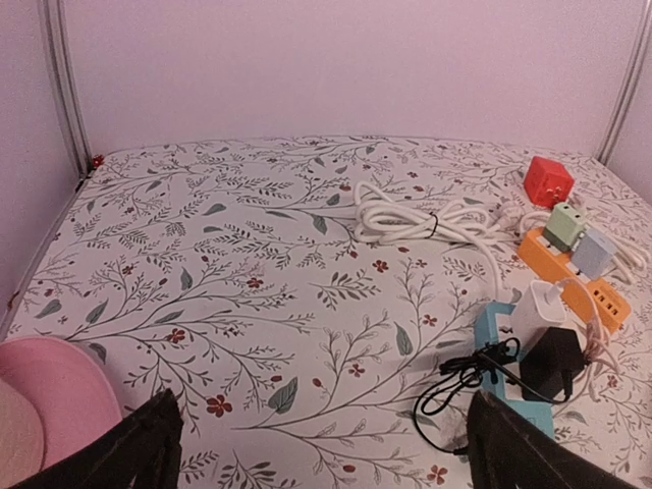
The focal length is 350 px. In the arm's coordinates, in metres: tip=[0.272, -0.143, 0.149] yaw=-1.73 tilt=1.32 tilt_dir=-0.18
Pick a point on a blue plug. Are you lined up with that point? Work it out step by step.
Blue plug: pixel (596, 252)
Where the gripper would land if lowered straight down: below the picture
Error right in the picture ≈ 0.299 m
Error up in the picture ≈ 0.181 m
Picture right, in the arm's axes = (cos(yaw), sin(yaw)) = (cos(-1.73), sin(-1.73)) = (-0.159, -0.987)
Picture up, in the arm's axes = (-sin(yaw), cos(yaw)) = (0.987, -0.159)
Move = error right * picture right + error up * picture up = 0.299 * (-0.159, -0.987) + 0.181 * (0.987, -0.159) = (0.131, -0.324) m
Goal = tip + move = (0.272, -0.143) + (0.131, -0.324) = (0.403, -0.467) m
Distance to move = sqrt(0.131^2 + (-0.324)^2) = 0.349 m
Lined up (within 0.02 m)? 0.349 >= 0.02, so no
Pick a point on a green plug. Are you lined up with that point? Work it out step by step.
Green plug: pixel (565, 223)
Where the gripper would land if lowered straight down: below the picture
Error right in the picture ≈ 0.281 m
Error up in the picture ≈ 0.227 m
Picture right, in the arm's axes = (cos(yaw), sin(yaw)) = (cos(-1.73), sin(-1.73)) = (-0.159, -0.987)
Picture up, in the arm's axes = (-sin(yaw), cos(yaw)) = (0.987, -0.159)
Move = error right * picture right + error up * picture up = 0.281 * (-0.159, -0.987) + 0.227 * (0.987, -0.159) = (0.179, -0.313) m
Goal = tip + move = (0.272, -0.143) + (0.179, -0.313) = (0.451, -0.456) m
Distance to move = sqrt(0.179^2 + (-0.313)^2) = 0.361 m
Lined up (within 0.02 m)? 0.361 >= 0.02, so no
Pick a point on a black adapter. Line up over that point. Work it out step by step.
Black adapter: pixel (555, 361)
Where the gripper would land if lowered straight down: below the picture
Error right in the picture ≈ 0.156 m
Error up in the picture ≈ 0.051 m
Picture right, in the arm's axes = (cos(yaw), sin(yaw)) = (cos(-1.73), sin(-1.73)) = (-0.159, -0.987)
Picture up, in the arm's axes = (-sin(yaw), cos(yaw)) = (0.987, -0.159)
Move = error right * picture right + error up * picture up = 0.156 * (-0.159, -0.987) + 0.051 * (0.987, -0.159) = (0.026, -0.162) m
Goal = tip + move = (0.272, -0.143) + (0.026, -0.162) = (0.298, -0.305) m
Distance to move = sqrt(0.026^2 + (-0.162)^2) = 0.164 m
Already lined up (within 0.02 m)? 0.164 >= 0.02, so no
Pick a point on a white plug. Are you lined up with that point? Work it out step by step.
White plug: pixel (540, 306)
Where the gripper would land if lowered straight down: below the picture
Error right in the picture ≈ 0.170 m
Error up in the picture ≈ 0.103 m
Picture right, in the arm's axes = (cos(yaw), sin(yaw)) = (cos(-1.73), sin(-1.73)) = (-0.159, -0.987)
Picture up, in the arm's axes = (-sin(yaw), cos(yaw)) = (0.987, -0.159)
Move = error right * picture right + error up * picture up = 0.170 * (-0.159, -0.987) + 0.103 * (0.987, -0.159) = (0.075, -0.184) m
Goal = tip + move = (0.272, -0.143) + (0.075, -0.184) = (0.347, -0.327) m
Distance to move = sqrt(0.075^2 + (-0.184)^2) = 0.199 m
Lined up (within 0.02 m)? 0.199 >= 0.02, so no
